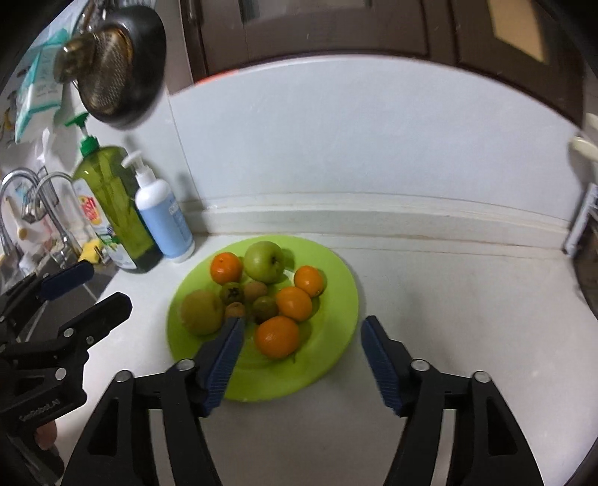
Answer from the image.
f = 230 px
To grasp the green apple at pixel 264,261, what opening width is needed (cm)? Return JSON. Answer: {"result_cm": 4.9}
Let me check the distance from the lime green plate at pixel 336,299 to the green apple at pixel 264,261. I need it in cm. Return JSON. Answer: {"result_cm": 8.8}
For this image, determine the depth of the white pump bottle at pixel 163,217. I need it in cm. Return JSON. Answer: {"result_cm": 28.0}
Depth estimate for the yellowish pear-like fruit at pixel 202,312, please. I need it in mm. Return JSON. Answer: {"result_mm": 208}
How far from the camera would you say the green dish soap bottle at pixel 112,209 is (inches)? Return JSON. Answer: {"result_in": 9.7}
